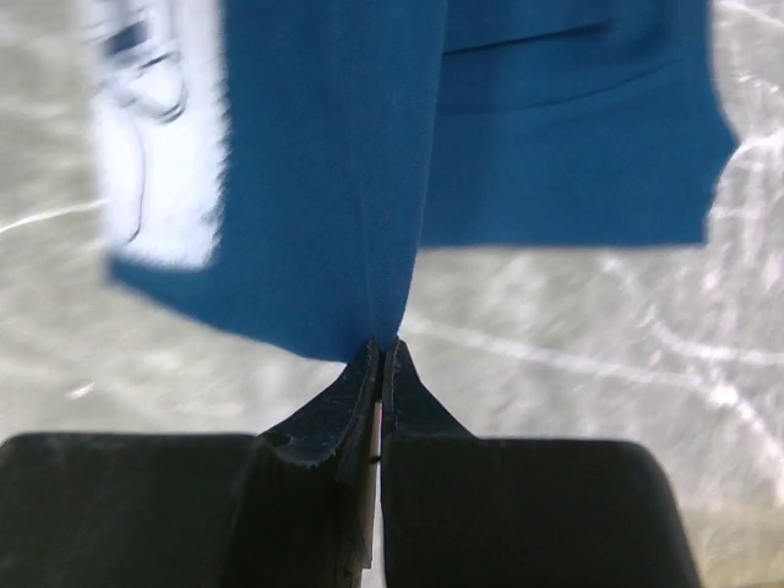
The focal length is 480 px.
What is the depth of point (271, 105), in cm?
19.6
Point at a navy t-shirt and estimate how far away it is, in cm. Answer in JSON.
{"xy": [289, 146], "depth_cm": 20.0}
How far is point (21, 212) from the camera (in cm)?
21.9
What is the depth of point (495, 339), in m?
0.259
